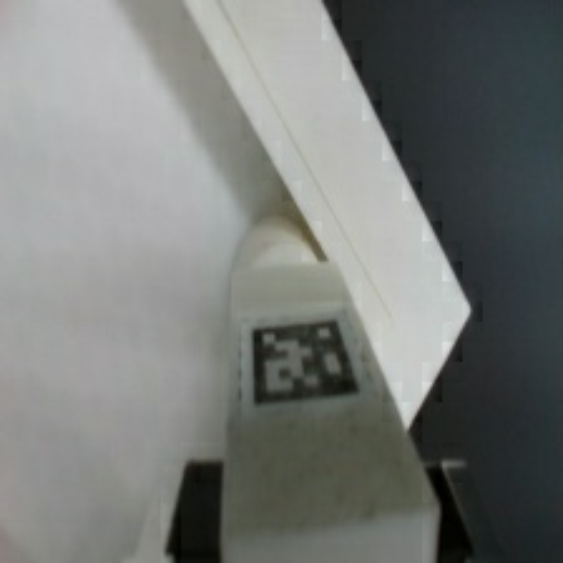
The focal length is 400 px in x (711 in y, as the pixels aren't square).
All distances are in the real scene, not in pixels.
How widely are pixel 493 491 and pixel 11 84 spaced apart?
20.8cm

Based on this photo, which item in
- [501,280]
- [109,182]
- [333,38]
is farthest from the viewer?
[501,280]

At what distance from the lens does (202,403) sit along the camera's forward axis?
149 mm

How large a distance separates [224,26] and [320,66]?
27mm

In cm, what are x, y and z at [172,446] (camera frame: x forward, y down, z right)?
(15.0, 3.6, -4.3)

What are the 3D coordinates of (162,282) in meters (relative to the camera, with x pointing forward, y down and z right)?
(0.140, 0.001, -0.044)

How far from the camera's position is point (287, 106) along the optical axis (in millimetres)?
113

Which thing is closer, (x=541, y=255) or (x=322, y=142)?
(x=322, y=142)

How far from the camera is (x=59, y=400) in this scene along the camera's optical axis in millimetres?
141

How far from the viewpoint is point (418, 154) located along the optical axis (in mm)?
151

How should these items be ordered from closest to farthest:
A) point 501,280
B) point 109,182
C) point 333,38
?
point 333,38 < point 109,182 < point 501,280

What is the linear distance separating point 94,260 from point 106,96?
3.1cm

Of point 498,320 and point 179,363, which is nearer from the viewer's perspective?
point 179,363

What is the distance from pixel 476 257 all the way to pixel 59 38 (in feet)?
0.516

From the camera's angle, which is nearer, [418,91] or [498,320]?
[418,91]

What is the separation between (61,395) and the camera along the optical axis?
140 millimetres

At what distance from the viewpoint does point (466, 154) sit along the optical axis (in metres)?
0.155

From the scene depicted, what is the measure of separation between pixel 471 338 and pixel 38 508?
0.566ft

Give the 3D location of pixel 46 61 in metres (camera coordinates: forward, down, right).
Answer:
(0.124, -0.038, -0.075)

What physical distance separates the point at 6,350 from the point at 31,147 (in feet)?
0.133

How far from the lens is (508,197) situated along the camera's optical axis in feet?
0.526

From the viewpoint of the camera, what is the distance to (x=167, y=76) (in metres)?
0.131

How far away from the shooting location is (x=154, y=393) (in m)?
0.146
